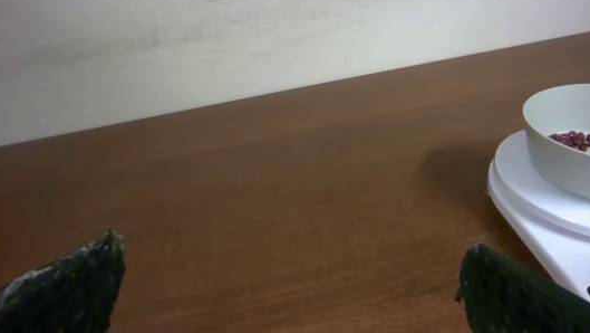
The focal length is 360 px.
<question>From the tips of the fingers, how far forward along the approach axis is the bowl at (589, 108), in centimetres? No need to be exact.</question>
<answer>22 centimetres.</answer>
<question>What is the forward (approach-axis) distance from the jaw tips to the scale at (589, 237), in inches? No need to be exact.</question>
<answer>5 inches.</answer>
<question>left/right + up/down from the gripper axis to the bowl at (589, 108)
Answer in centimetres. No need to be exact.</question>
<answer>Right 26 centimetres, down 5 centimetres.</answer>
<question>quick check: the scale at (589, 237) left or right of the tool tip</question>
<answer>Right.</answer>
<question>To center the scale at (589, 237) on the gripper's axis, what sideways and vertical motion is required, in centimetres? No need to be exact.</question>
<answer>Right 21 centimetres, down 11 centimetres.</answer>
